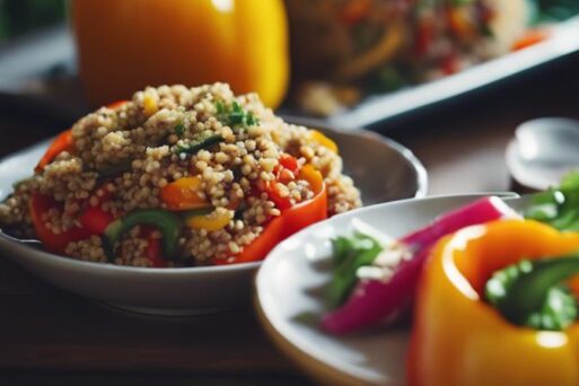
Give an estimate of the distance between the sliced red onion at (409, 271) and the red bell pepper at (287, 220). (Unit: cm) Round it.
about 7cm
